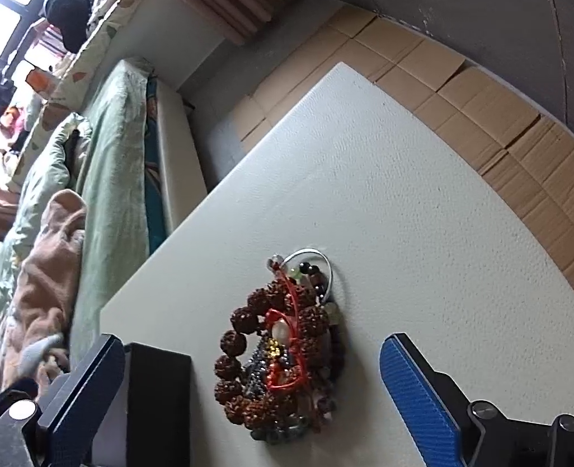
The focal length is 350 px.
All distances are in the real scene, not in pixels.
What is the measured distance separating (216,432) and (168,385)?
0.180 ft

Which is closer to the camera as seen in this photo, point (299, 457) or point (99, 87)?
point (299, 457)

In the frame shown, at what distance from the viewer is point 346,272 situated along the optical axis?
0.696 ft

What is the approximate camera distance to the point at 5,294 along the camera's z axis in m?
0.918

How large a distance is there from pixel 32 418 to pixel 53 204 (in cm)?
78.3

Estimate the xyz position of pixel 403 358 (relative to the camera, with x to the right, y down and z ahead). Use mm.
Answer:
(36, 37, 95)

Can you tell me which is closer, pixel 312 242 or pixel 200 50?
pixel 312 242

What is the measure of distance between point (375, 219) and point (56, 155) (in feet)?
3.181

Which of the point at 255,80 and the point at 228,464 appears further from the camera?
the point at 255,80

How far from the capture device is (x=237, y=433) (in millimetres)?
213

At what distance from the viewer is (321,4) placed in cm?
125.3

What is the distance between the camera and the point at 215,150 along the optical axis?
4.284 ft

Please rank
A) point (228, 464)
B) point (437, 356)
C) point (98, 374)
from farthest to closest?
point (228, 464), point (437, 356), point (98, 374)

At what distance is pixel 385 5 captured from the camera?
874 millimetres

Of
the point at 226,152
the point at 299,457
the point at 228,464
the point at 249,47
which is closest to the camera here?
the point at 299,457

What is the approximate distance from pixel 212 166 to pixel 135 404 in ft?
3.739

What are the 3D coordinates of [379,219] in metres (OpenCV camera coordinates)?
(0.058, -0.009, 0.210)

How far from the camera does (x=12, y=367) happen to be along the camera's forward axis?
40.3 cm

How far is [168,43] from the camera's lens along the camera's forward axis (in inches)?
56.65

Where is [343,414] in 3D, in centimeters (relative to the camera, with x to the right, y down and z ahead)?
(3.4, 10.1, 17.4)

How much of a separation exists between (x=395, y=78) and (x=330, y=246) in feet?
2.619

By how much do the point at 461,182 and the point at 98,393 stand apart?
197 mm

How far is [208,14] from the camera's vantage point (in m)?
1.265
